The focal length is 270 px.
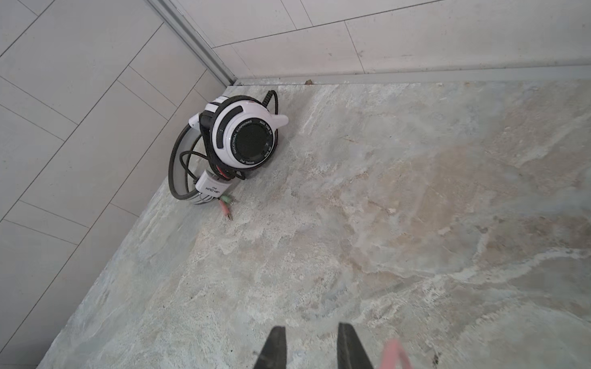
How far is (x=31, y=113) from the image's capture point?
1.678ft

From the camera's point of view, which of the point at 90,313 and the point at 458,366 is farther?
the point at 90,313

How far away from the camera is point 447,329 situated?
0.209 metres

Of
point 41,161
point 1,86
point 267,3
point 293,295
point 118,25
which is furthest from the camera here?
point 118,25

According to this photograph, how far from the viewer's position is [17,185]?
517mm

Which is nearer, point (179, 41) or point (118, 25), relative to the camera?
point (118, 25)

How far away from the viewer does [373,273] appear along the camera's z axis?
26.3 cm

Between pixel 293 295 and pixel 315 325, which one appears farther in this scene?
pixel 293 295

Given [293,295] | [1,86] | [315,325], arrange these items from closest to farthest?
[315,325]
[293,295]
[1,86]

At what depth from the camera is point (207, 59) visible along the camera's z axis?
2.197 feet

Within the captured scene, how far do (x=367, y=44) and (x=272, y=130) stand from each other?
0.187m

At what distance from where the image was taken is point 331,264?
0.961ft

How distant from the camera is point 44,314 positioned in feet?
1.891

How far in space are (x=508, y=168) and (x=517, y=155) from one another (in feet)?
0.047

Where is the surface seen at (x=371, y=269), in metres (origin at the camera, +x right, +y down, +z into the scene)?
(0.076, 0.079, 0.266)

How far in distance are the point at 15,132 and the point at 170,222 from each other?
299mm

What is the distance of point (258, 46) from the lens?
0.551 m

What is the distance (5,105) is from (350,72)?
0.586 metres

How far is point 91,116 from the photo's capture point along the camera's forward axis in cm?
56.7

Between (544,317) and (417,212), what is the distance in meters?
0.118

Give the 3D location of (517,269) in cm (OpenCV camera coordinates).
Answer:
(17.4, 6.2, 20.1)

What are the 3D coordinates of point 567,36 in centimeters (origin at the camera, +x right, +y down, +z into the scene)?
(26.9, -13.7, 25.4)

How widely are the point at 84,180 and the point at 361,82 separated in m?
0.571
